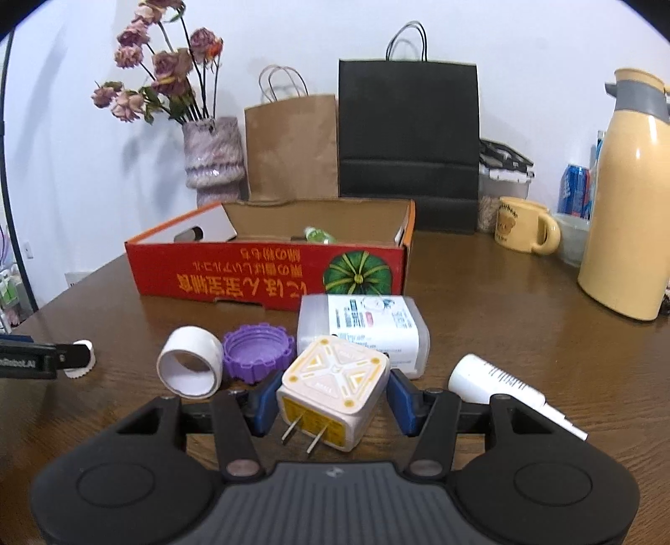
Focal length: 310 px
Of the point at 319,369 and the point at 398,98, which has the smaller depth?
point at 319,369
Say the depth of the point at 332,151. (in millimeters)
556
what is distance of the point at 185,350 to the camera
(in millimeters)
176
Seen from the camera, which is farther off, the point at 164,228 or the point at 518,293?
point at 164,228
Are the camera and the point at 524,314 separated by more than 100 mm? True or false?
True.
